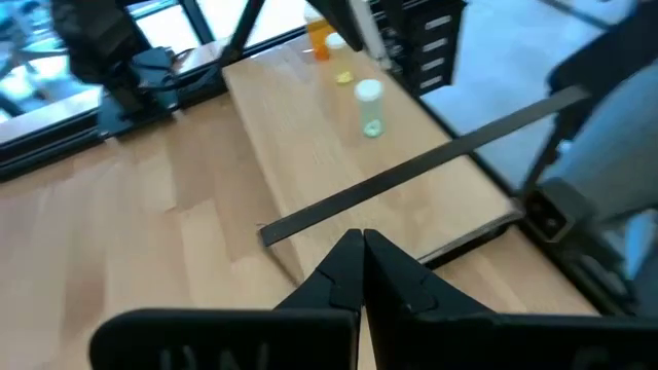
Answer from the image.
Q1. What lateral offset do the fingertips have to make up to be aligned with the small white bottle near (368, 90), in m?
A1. 0.026 m right

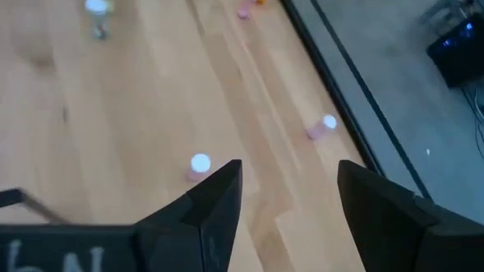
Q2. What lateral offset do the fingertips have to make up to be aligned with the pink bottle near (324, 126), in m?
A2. 0.102 m right

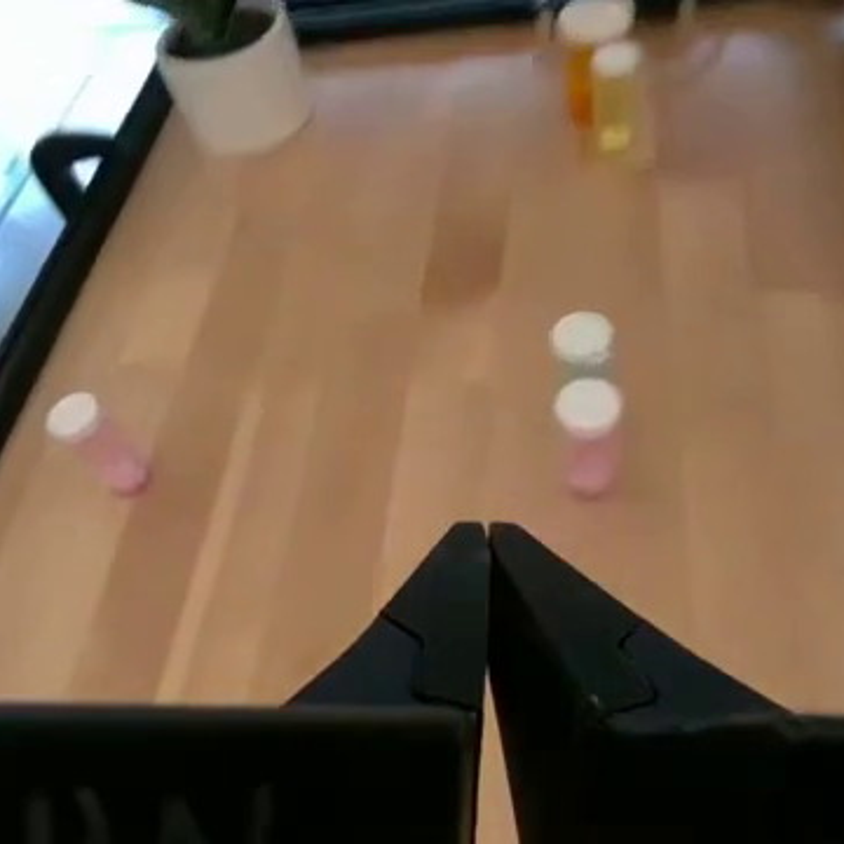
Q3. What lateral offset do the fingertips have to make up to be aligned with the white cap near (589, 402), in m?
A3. 0.061 m right

